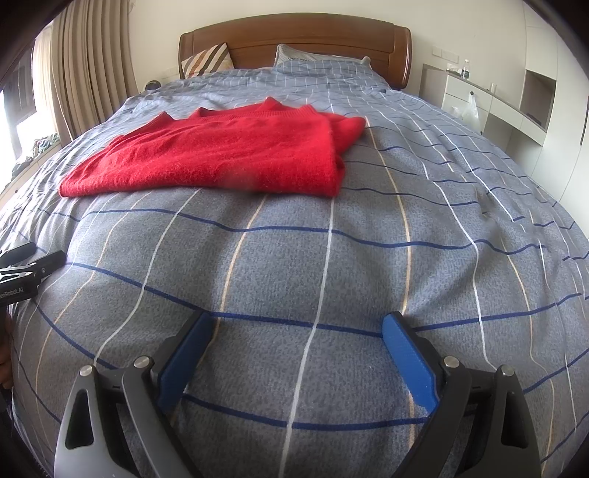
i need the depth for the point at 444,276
About 4.0 inches.

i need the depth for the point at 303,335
About 3.2 inches.

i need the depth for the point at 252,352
About 3.1 inches.

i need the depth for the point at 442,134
About 10.9 inches.

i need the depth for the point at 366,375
About 2.9 inches.

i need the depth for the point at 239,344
About 3.2 inches.

